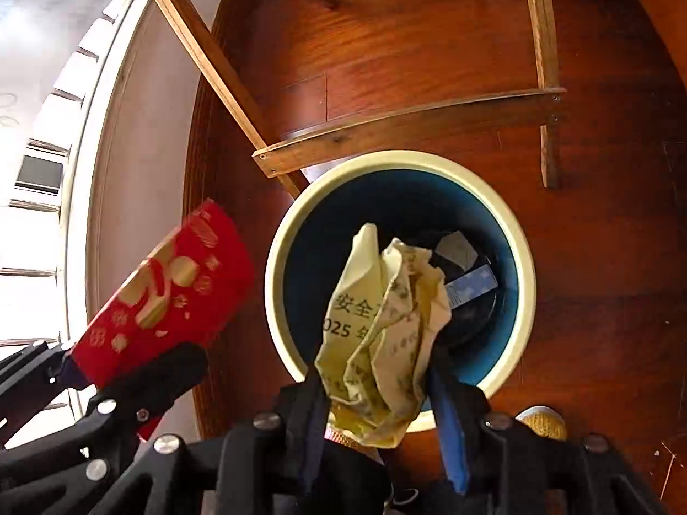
**the yellow paper at (387, 311) how wide
(in cm)**
3.5

**Depth estimate for the yellow paper at (387, 311), please. (in cm)**
9.9

**Please identify which of the round waste bin at (412, 194) and the red wrapper at (161, 318) is nearest the camera.**
red wrapper

